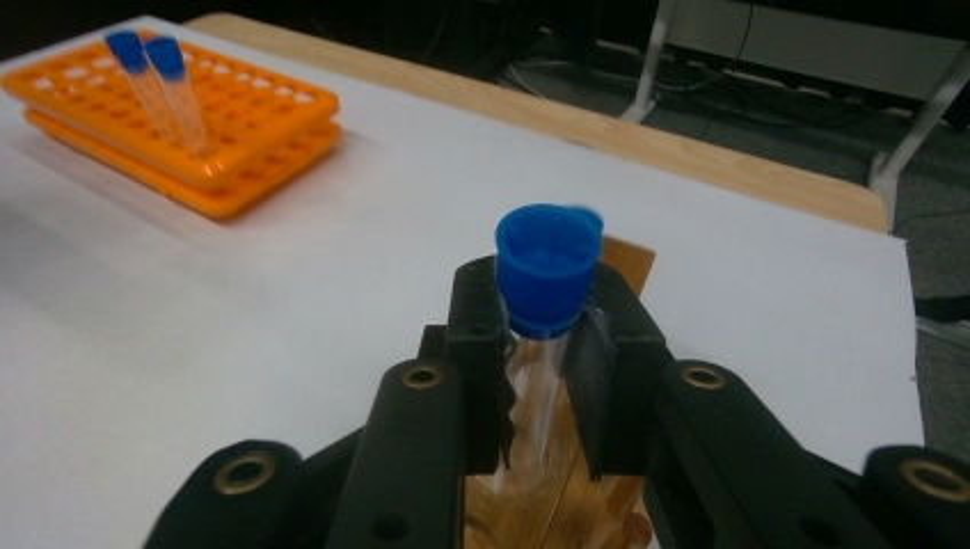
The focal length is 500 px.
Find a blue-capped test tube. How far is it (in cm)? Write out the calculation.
Location: (163, 51)
Endpoints: (157, 37), (204, 153)
Size in the image = sqrt((204 - 157)^2 + (153 - 37)^2) = 125 px
True size: about 6.8 cm
Distance = focal length * true size / size in the image = 500 * 6.8 / 125 = 27.2 cm
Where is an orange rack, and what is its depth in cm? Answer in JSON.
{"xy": [268, 113], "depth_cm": 34.8}
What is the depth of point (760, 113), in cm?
174.1
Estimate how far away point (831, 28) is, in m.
1.33
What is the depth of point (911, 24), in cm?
150.9
